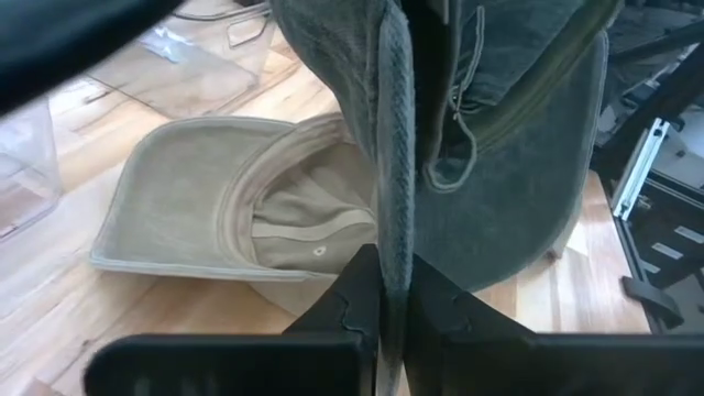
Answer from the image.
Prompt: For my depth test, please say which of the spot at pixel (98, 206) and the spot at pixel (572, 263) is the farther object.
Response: the spot at pixel (572, 263)

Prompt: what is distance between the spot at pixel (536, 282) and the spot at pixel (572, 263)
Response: 72 mm

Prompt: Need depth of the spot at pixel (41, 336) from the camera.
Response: 192 mm

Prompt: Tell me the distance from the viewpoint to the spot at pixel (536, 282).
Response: 341 mm

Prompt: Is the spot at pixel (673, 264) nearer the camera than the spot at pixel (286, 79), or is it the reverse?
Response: the spot at pixel (286, 79)

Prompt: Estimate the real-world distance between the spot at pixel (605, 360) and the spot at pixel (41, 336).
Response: 257 mm

